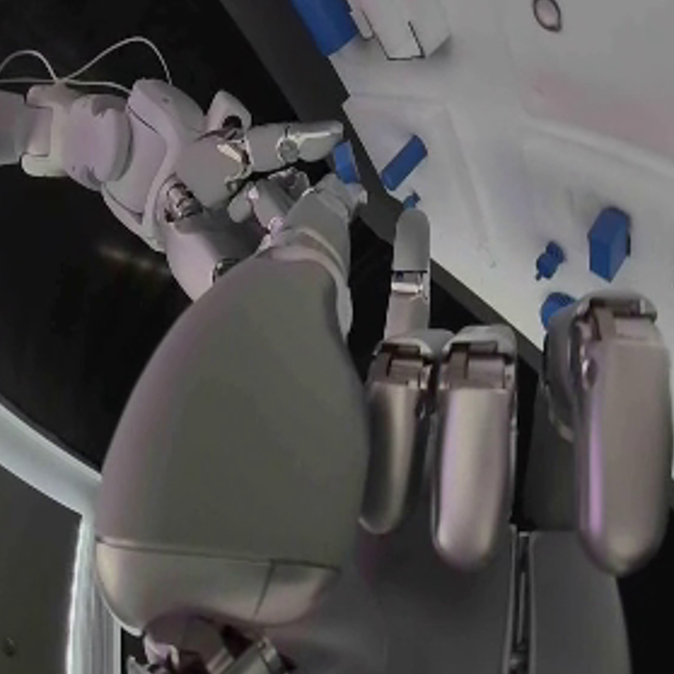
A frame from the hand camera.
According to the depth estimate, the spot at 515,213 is 19 centimeters from the camera.
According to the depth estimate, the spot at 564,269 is 18 centimeters from the camera.
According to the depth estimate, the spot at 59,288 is 83 centimeters from the camera.
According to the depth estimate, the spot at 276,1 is 27 centimeters from the camera.
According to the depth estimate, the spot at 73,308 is 89 centimeters from the camera.
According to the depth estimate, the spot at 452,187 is 22 centimeters from the camera.
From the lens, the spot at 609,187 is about 10 centimeters away.
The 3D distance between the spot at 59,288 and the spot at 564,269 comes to 124 centimeters.
